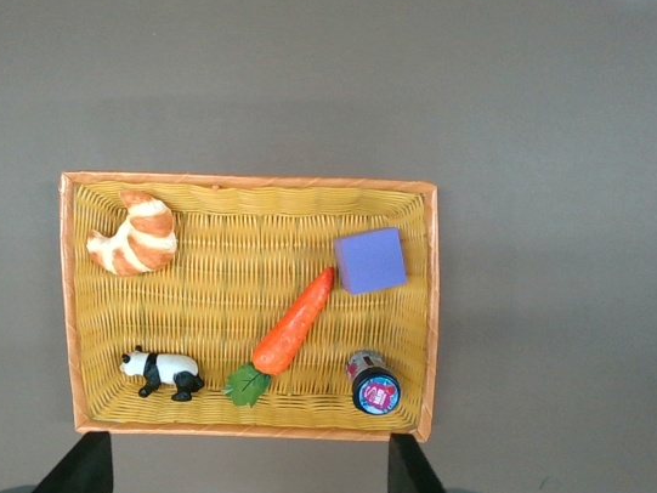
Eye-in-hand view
### Determine the axial distance between the fingertips and the yellow basket located at (255, 236).
39.6cm more.

### How far is the yellow basket located at (255, 236) displaced vertically from the end effector's aim, in the end effector frame?
Target offset 8.3cm up.

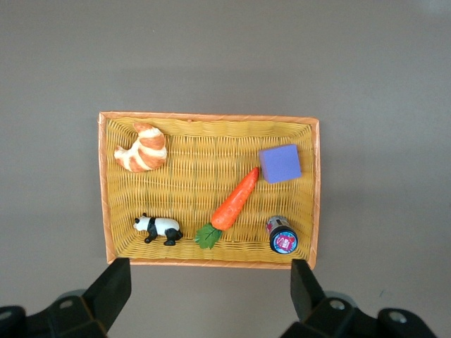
### Determine the axial distance between the fingertips and the yellow basket located at (213, 149).
39.1cm more.

### How far is the yellow basket located at (213, 149) displaced vertically from the end effector's aim, in the end effector frame?
Target offset 7.3cm up.

